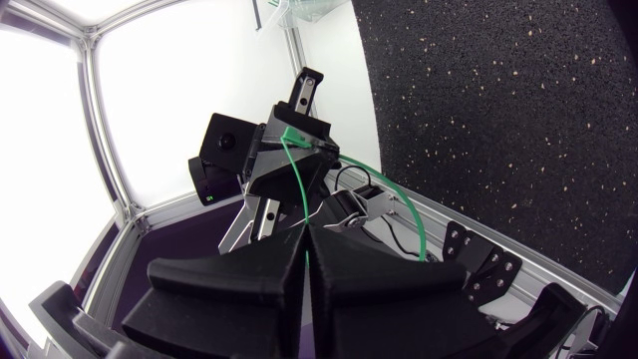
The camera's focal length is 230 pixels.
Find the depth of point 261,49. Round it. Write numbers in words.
seventy centimetres
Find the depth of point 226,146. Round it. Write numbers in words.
twenty-one centimetres
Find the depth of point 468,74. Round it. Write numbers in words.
twenty-four centimetres
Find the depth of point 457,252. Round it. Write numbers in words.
thirty-one centimetres
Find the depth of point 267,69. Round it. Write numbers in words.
seventy-three centimetres
